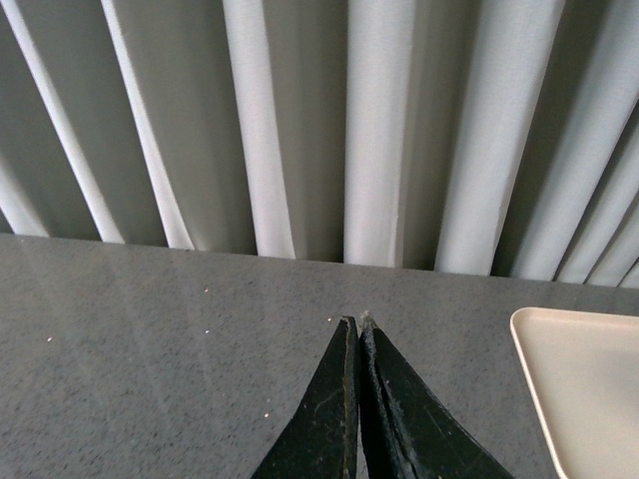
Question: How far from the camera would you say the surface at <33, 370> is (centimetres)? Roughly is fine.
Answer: 42

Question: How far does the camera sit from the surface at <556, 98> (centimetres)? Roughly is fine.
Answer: 43

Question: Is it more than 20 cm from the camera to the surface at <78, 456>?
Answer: yes

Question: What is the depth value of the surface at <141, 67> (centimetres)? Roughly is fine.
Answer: 42

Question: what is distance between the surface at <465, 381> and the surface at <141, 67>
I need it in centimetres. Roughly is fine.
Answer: 47

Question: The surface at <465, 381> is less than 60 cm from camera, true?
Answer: yes

